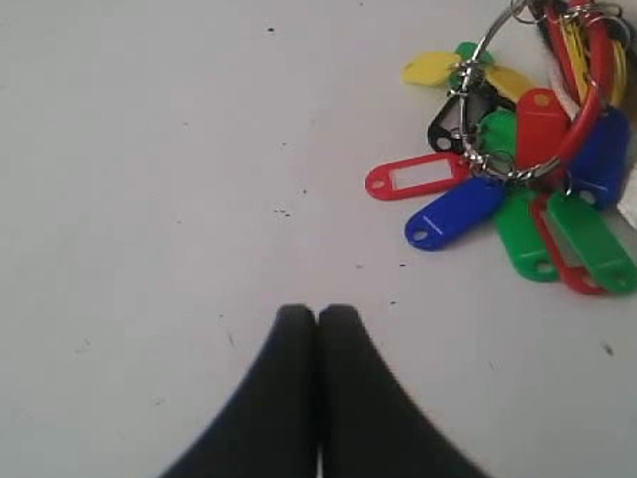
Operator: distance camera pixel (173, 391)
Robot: It's 10.9 in away.
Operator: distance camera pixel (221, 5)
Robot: It's 18.3 in away.
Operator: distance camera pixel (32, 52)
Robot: It's 18.2 in away.
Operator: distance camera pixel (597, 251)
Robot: It's 11.0 in away.
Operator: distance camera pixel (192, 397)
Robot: It's 10.8 in away.
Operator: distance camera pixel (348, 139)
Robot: It's 14.0 in away.
